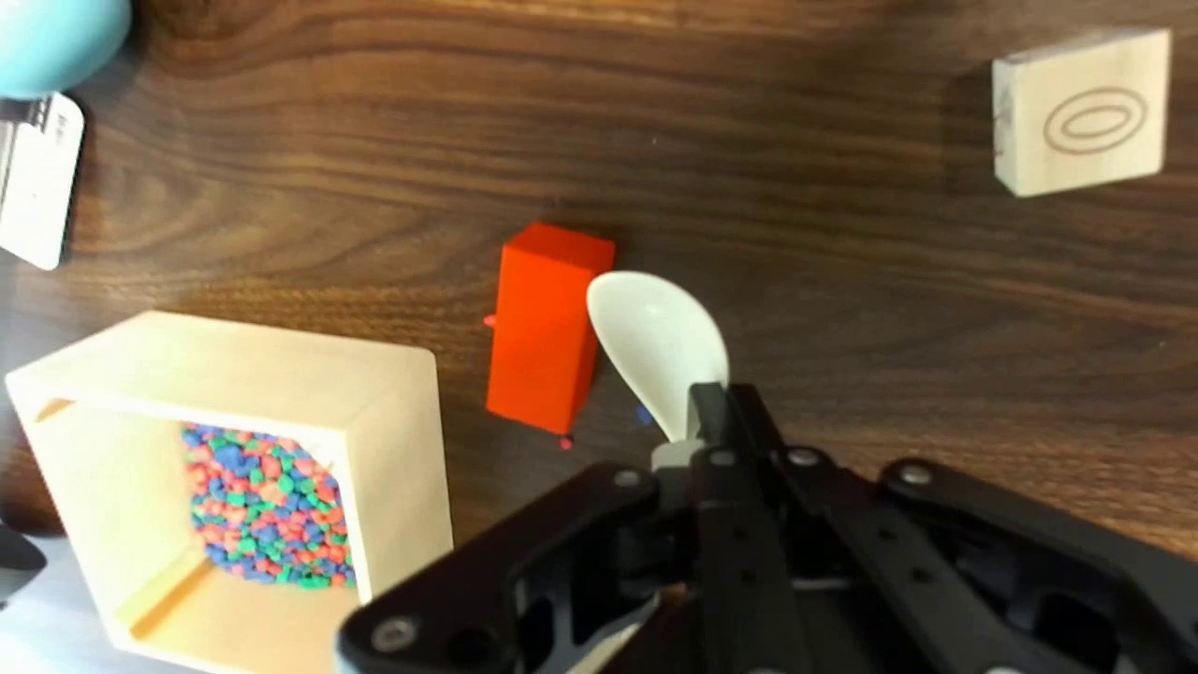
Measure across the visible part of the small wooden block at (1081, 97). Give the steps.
Actual size ~ 3.4 cm
Edge pixels: (1071, 40), (1098, 185)
Apparent size = sqrt((1098 - 1071)**2 + (185 - 40)**2) = 147 px
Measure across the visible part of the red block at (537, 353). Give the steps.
Actual size ~ 6.4 cm
Edge pixels: (521, 422), (566, 229)
Apparent size = sqrt((566 - 521)**2 + (422 - 229)**2) = 198 px
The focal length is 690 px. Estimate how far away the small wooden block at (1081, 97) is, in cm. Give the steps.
Depth = focal length * actual size / apparent size = 690 * 3.4 / 147 = 16.0 cm
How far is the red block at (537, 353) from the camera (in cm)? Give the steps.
Depth = focal length * actual size / apparent size = 690 * 6.4 / 198 = 22.3 cm
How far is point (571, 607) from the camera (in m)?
0.11
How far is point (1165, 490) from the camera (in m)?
0.21
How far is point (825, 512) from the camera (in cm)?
10.5
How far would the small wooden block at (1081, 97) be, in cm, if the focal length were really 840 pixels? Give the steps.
Depth = focal length * actual size / apparent size = 840 * 3.4 / 147 = 19.4 cm
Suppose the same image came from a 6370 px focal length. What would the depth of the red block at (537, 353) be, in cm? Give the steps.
Depth = focal length * actual size / apparent size = 6370 * 6.4 / 198 = 205.9 cm
